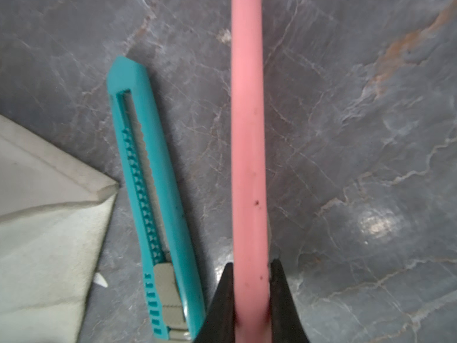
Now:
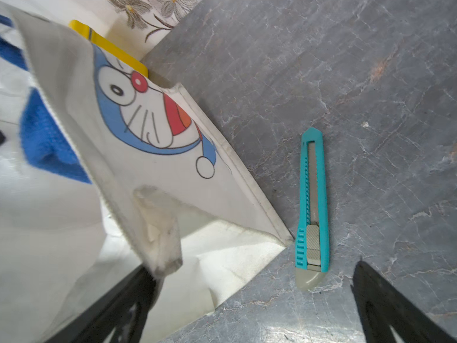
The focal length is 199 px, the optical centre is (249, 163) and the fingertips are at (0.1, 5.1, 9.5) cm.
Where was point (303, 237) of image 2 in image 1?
[153, 287]
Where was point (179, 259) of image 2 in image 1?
out of view
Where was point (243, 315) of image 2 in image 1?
out of view
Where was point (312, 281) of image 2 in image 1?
out of view
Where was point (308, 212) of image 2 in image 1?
[153, 239]
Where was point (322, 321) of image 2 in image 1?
out of view
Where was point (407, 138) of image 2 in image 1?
[302, 58]
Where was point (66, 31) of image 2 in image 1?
out of view
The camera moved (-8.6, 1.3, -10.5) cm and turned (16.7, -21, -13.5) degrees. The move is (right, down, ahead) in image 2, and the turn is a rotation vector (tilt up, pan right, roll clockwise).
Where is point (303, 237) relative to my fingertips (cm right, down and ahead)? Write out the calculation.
Match in image 1: (153, 287)
Lens distortion: small
Without the rotation = (153, 287) rotated by (-16.7, 21, 13.5) degrees = (186, 338)
Shift in x = 186 - 303 = -117 px
Pixels from centre = 186 - 249 = -63 px
Depth = (focal length * move right - pixels from centre * move ahead) / shift = (199 * (-8.6) - (-63) * (-10.5)) / (-117) = (-1711.4 - 661.5) / (-117) = -2372.9 / (-117) = 20.3 cm
Right of the camera: about 5.6 cm
Down from the camera: about 7.1 cm
From the fingertips = (right, down, depth) - fingertips = (5.6, 7.1, 20.3) - (0.1, 5.1, 9.5) = (5.5, 2.0, 10.8) cm
Between the fingers? no
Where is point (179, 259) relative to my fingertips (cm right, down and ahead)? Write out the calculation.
Match in image 1: out of view, so can't triangulate
Depth: about 9.1 cm
Right of the camera: about -3.2 cm
Down from the camera: about 4.1 cm
From the fingertips = (right, down, depth) - fingertips = (-3.2, 4.1, 9.1) - (0.1, 5.1, 9.5) = (-3.3, -1.0, -0.4) cm
Between the fingers? maybe
